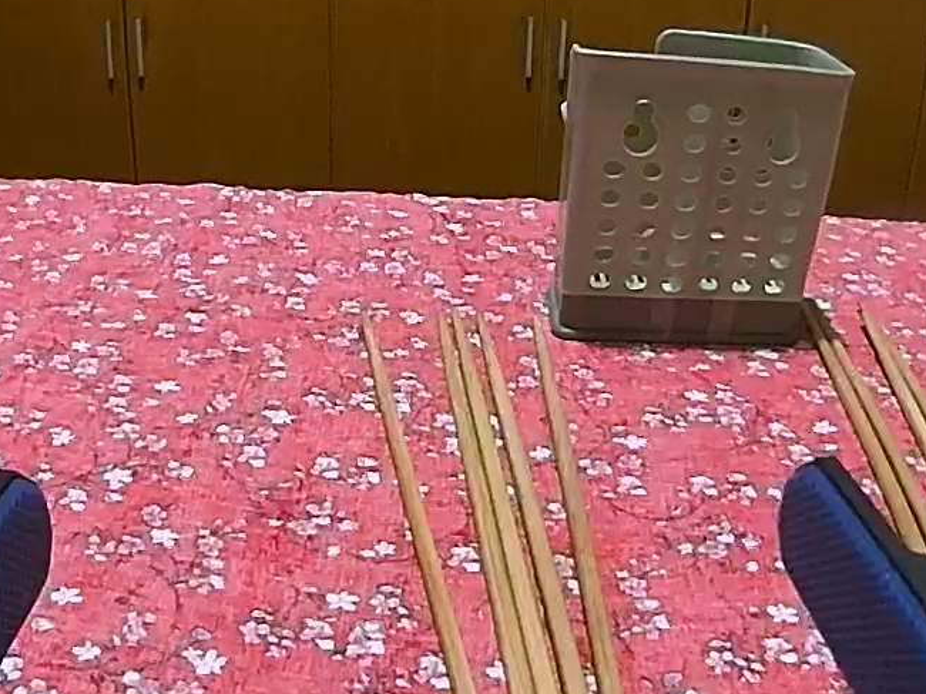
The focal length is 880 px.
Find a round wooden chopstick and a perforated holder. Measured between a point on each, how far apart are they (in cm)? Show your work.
Round wooden chopstick: pixel (502, 398), depth ≈ 37.1 cm
Perforated holder: pixel (700, 153), depth ≈ 38.4 cm
Gap across the image ≈ 14.1 cm
Depth gap = 38.4 - 37.1 = 1.3 cm
Total distance = √(gap across the image² + depth gap²) = √(14.1² + 1.3²) = 14.2 cm
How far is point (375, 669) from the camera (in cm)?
23.8
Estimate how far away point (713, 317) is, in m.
0.417
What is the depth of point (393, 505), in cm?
31.2
